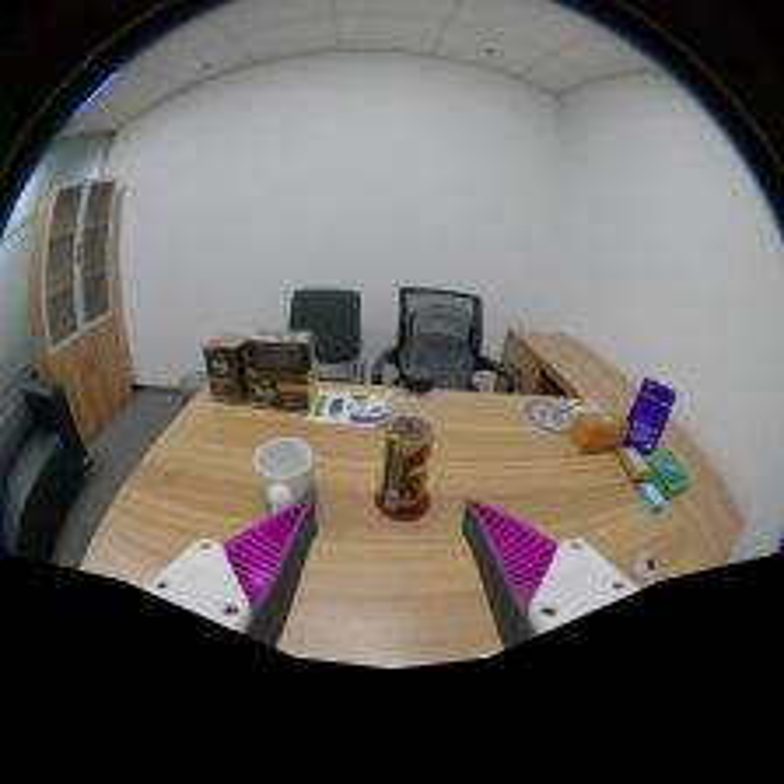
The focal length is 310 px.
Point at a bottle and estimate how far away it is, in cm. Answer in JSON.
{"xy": [411, 411], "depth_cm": 36.0}
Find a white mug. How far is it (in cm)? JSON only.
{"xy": [278, 484], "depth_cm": 37.1}
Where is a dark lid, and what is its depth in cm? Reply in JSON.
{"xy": [411, 376], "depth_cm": 35.9}
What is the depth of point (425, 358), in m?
1.378
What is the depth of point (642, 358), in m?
1.028
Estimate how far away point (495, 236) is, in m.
1.646
